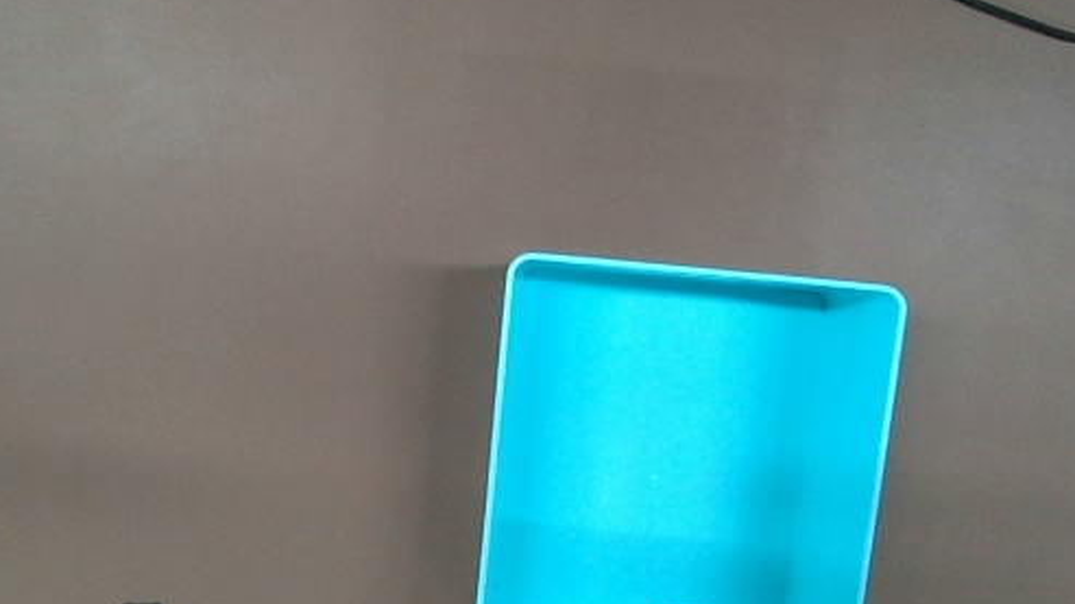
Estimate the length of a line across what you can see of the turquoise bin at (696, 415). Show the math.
Real size ~ 25.9 cm
Opposite edges: (488, 498), (872, 534)
Size in the image = sqrt((872 - 488)**2 + (534 - 498)**2) = 386 px
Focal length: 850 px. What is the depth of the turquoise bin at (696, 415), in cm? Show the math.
Distance = focal length * real size / size in the image = 850 * 25.9 / 386 = 57.0 cm
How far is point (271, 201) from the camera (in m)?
0.606
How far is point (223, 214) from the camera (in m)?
0.608
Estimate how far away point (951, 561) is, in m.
0.617
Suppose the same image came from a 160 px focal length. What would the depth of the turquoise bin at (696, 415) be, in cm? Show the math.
Distance = focal length * real size / size in the image = 160 * 25.9 / 386 = 10.7 cm
